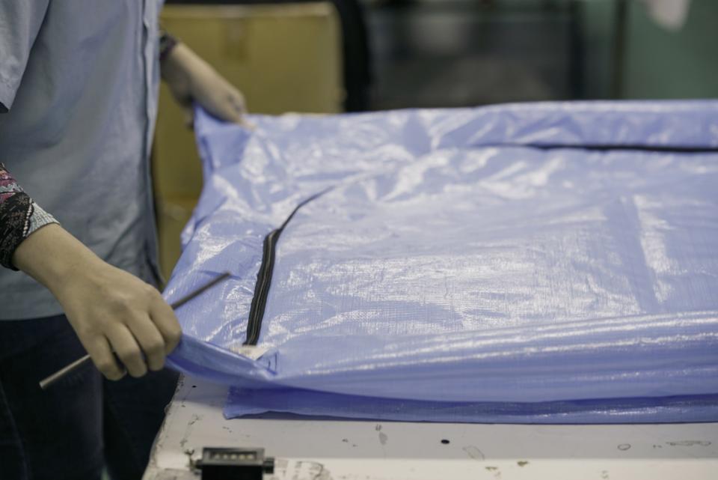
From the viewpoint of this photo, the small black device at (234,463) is 109.7 cm away.
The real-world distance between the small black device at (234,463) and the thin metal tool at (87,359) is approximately 17.3 cm.
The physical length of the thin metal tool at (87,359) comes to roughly 20.2 cm.
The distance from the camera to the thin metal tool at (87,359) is 114.5 cm.
